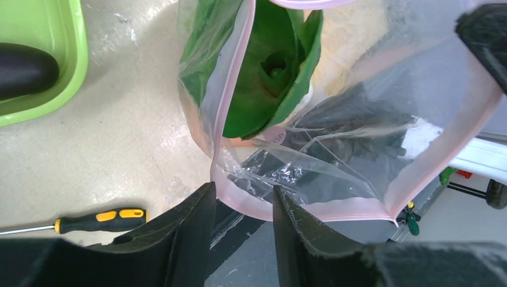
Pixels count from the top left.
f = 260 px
1. Distance from the jaw tips to the lime-green tray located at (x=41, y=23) along the approach axis? I need it in cm. Use a full sentence.
Moving straight along its axis, the tool tip reaches the level of the lime-green tray after 18.2 centimeters.
2. What is the fingertip distance to the eggplant? I need it in cm. Use a full sentence.
From the fingertips, the distance to the eggplant comes to 23.5 centimeters.
3. How far is the lime-green tray laterally from where the fingertips are? I need it in cm. Use a full sentence.
To line the gripper up with the lime-green tray, it needs to move 21.1 centimeters left.
